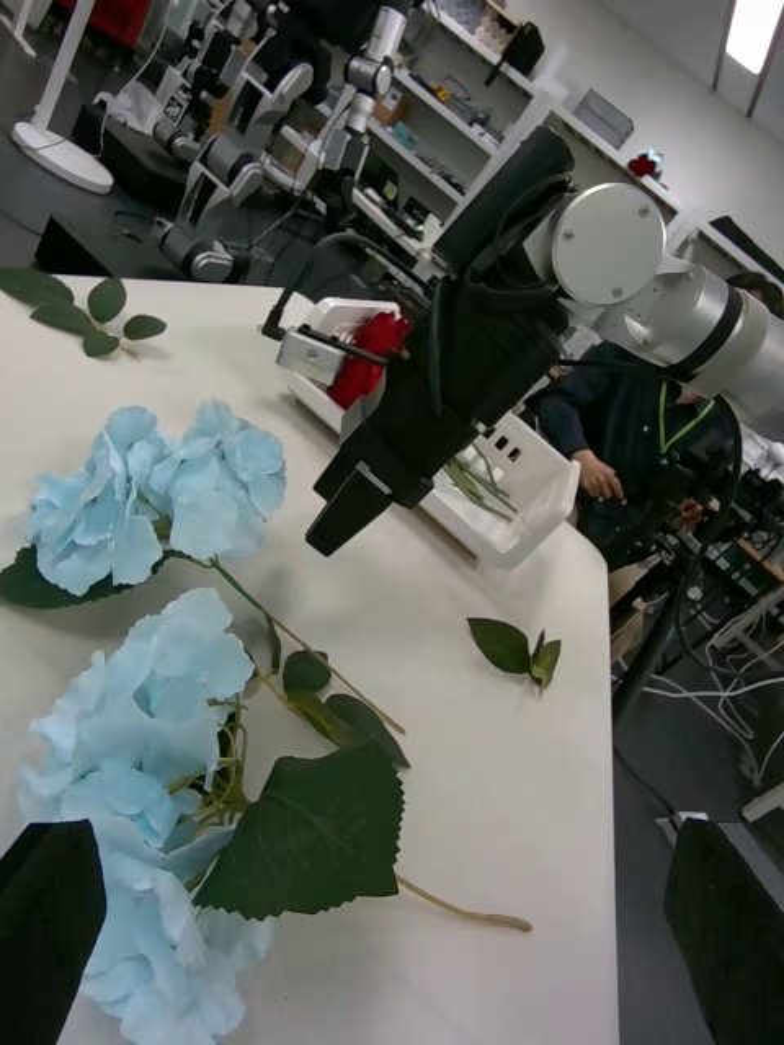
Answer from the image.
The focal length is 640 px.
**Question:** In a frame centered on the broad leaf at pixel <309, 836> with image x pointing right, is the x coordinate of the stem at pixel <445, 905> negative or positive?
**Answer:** positive

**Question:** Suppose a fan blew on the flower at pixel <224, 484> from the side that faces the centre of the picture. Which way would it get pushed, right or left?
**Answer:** left

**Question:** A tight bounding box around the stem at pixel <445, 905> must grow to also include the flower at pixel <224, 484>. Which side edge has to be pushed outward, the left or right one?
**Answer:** left

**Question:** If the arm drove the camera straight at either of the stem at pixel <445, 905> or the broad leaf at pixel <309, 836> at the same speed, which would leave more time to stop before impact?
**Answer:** the stem

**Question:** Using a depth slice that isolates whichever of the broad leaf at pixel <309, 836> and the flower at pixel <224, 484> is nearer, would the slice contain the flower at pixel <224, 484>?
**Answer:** no

